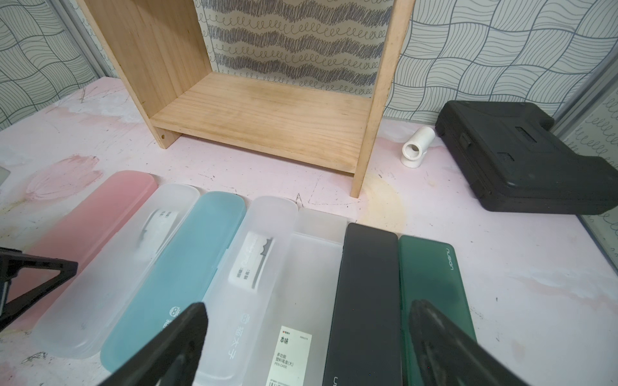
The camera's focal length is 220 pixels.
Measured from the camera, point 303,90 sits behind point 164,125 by 7.3 centimeters.
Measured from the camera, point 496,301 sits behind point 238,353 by 5.3 centimeters.
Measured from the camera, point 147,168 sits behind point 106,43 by 9.8 centimeters.
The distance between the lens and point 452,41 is 42.7 centimeters.
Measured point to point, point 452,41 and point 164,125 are 56.7 centimeters apart.
